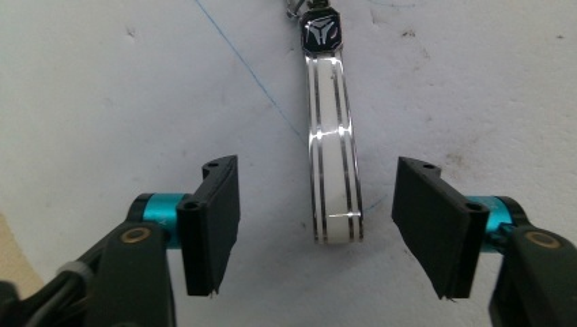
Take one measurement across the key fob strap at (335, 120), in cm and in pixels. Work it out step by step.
True size ≈ 1.5 cm
Opposite edges: (311, 122), (350, 120)
Size in pixels = √((350 − 311)² + (122 − 120)²) = 39 px
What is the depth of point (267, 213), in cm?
12.6
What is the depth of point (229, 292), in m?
0.127
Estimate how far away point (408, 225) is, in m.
0.087
